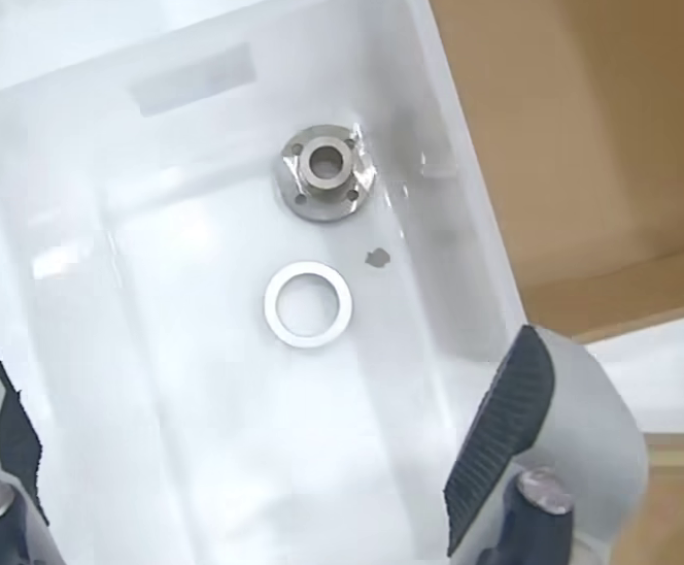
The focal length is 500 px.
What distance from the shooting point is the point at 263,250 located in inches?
11.13

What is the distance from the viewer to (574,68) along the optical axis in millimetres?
301

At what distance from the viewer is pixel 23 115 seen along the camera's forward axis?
0.210 meters

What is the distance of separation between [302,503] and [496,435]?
219mm

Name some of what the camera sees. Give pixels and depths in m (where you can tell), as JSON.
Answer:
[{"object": "clear plastic bin", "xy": [467, 181]}, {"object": "grey flanged metal hub", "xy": [323, 170], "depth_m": 0.282}, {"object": "flat silver ring", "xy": [305, 304]}]

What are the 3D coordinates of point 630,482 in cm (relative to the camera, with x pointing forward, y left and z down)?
(8.0, -4.5, 3.1)

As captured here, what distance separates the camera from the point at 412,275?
0.283 metres

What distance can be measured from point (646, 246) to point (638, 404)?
0.300 ft

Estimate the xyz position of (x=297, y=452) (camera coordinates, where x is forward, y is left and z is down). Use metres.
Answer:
(0.279, 0.026, 0.098)

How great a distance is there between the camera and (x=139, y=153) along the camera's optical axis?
277mm

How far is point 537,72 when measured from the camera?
30.0cm

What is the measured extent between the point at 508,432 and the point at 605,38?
11.84 inches

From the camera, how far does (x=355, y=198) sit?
28.6 centimetres

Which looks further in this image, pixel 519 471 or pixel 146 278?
pixel 146 278

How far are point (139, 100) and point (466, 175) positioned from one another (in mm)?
163

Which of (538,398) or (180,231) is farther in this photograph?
(180,231)

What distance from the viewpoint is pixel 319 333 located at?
0.282m

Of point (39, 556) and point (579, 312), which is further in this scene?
point (579, 312)
